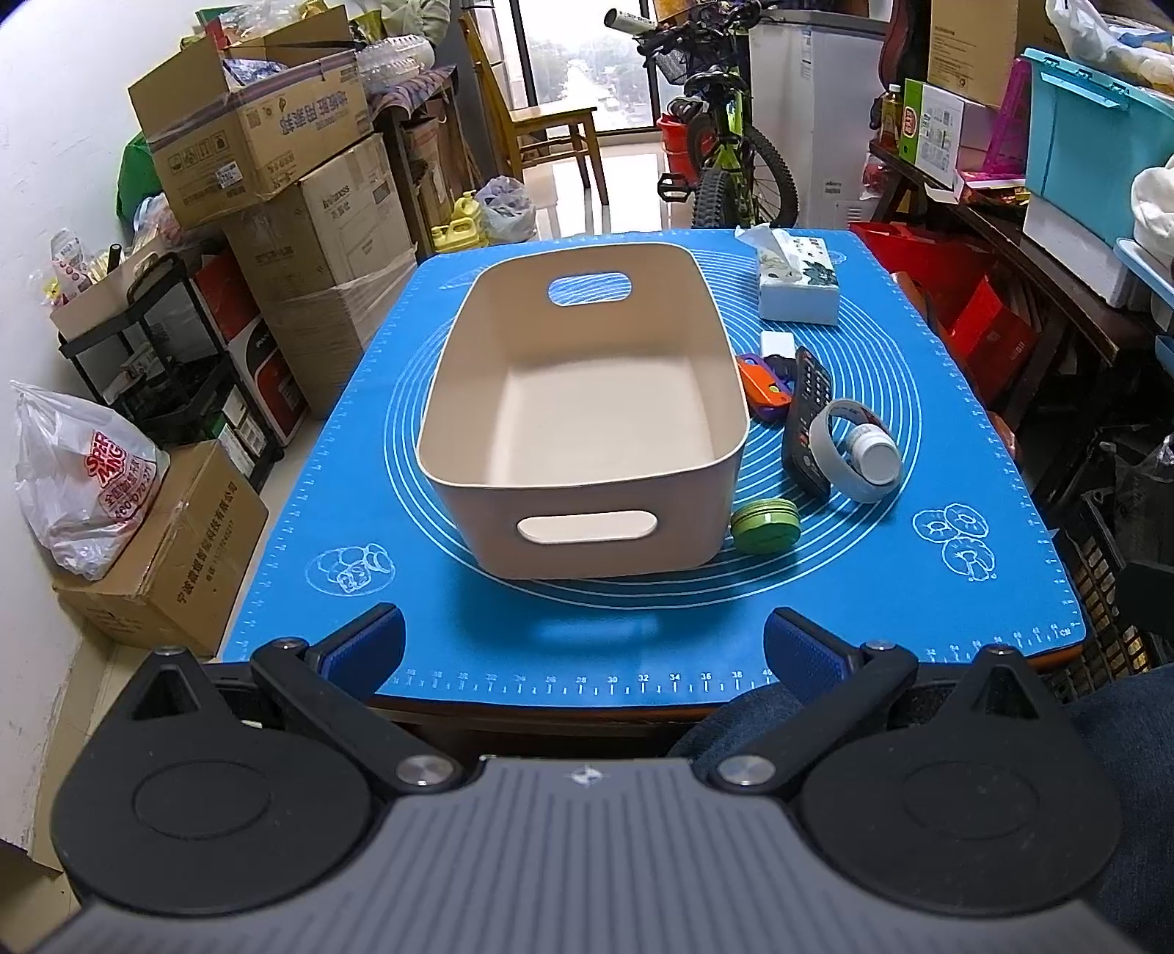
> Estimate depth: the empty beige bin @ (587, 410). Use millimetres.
Approx. 494 mm
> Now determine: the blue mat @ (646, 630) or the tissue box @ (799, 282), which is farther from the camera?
The tissue box
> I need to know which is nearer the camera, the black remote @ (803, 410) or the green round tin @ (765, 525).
The green round tin
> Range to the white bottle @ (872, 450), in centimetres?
Approx. 35.4 cm
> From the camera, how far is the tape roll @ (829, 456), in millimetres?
Approx. 369 mm
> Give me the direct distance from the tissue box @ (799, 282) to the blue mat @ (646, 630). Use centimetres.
Approx. 39.7 cm
